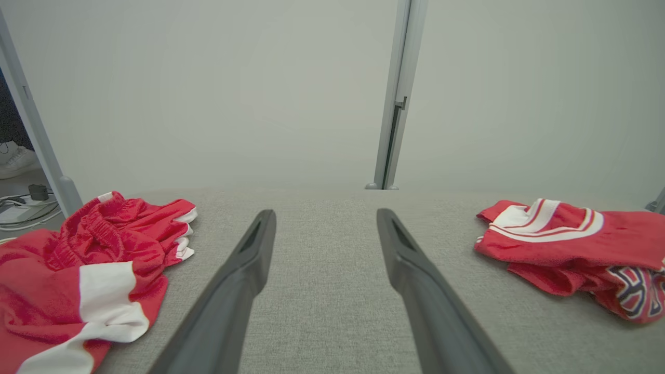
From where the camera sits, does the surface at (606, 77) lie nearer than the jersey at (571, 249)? No
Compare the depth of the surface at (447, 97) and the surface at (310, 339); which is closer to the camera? The surface at (310, 339) sits closer.
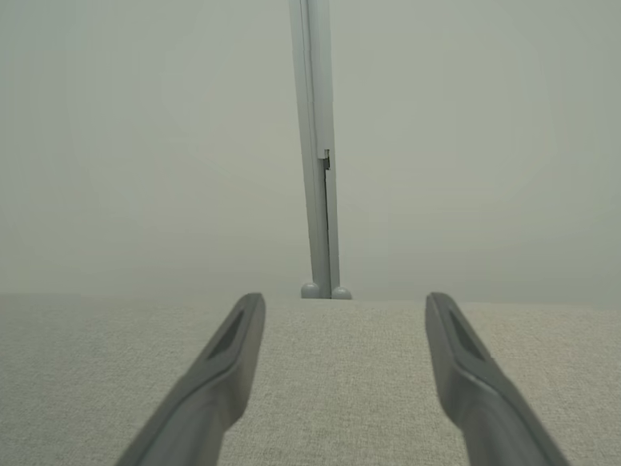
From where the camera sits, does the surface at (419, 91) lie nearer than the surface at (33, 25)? Yes
